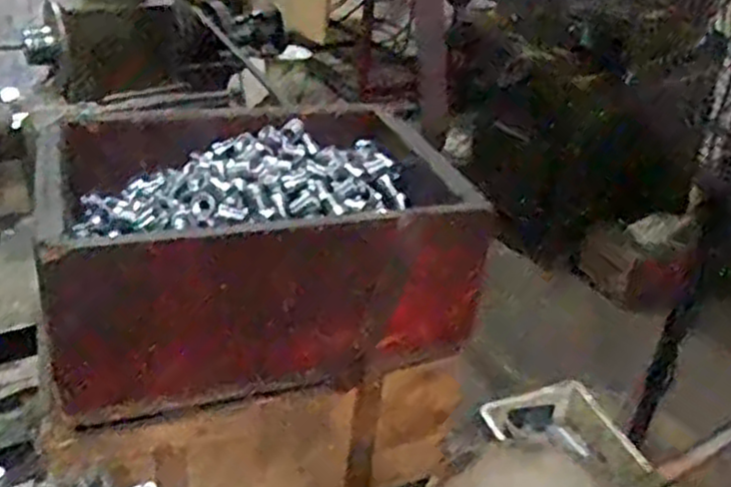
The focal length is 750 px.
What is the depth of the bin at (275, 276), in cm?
67.2
